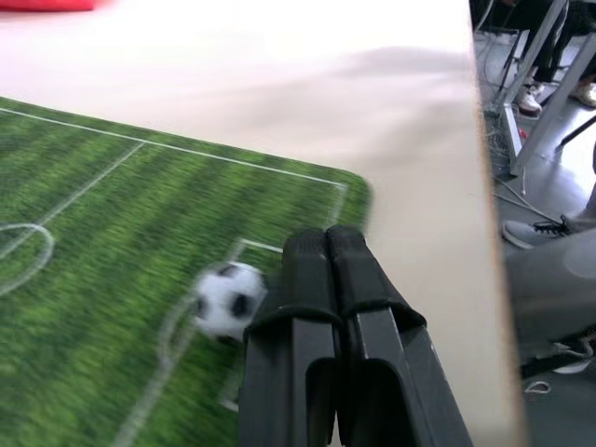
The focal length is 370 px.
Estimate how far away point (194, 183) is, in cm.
15.1
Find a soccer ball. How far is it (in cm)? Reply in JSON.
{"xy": [229, 297], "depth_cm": 9.6}
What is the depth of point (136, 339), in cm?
9.8
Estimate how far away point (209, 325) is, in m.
0.094
